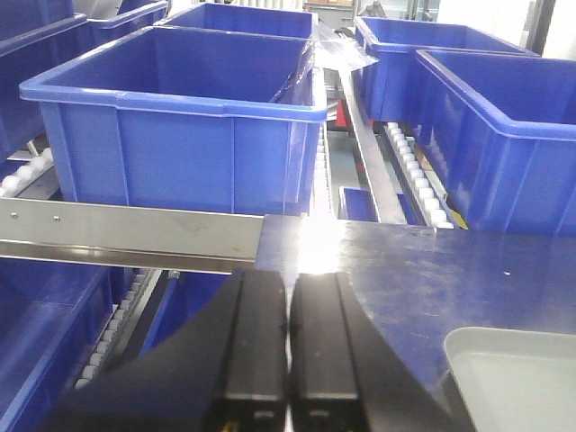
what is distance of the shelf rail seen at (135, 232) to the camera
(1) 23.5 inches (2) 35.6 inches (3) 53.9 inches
1
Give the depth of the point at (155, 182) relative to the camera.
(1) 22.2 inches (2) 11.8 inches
1
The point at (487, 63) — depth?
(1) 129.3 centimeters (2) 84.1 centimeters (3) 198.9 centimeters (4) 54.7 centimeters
2
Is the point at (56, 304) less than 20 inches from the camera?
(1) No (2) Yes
1
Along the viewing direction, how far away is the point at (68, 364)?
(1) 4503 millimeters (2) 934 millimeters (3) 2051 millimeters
2
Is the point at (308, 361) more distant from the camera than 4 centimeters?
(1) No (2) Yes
2
